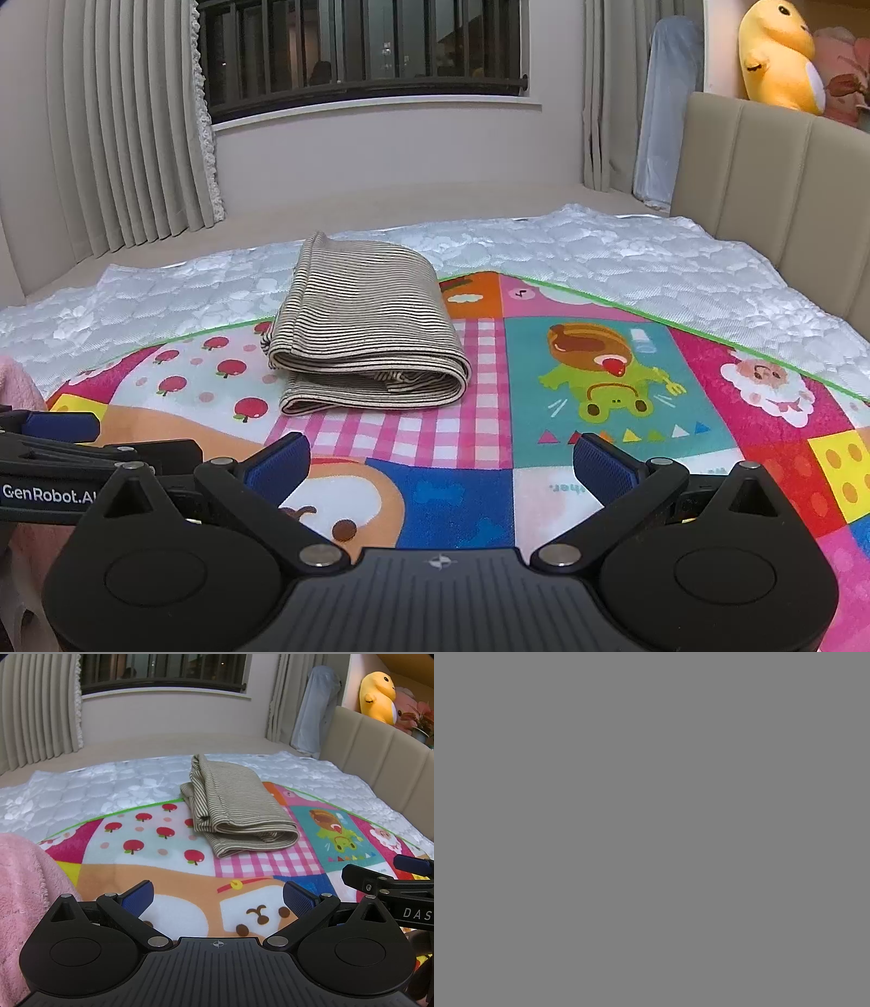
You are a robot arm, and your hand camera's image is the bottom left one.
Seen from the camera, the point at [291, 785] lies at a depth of 55.4 cm.
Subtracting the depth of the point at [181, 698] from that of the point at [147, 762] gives -63.6 cm.
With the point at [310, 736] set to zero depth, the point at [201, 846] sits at -109.2 cm.
